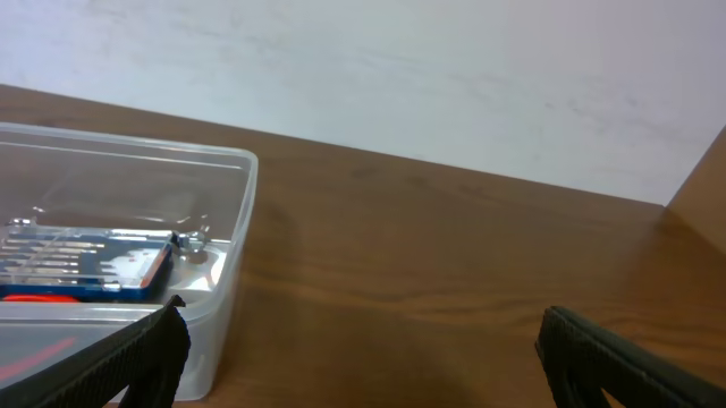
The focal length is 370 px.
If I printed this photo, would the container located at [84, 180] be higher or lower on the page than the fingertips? Higher
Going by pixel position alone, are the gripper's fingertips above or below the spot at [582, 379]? Above
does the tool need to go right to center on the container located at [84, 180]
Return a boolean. False
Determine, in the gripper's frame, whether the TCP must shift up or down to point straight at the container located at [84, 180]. Down
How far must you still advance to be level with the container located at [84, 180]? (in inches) 9.0 inches
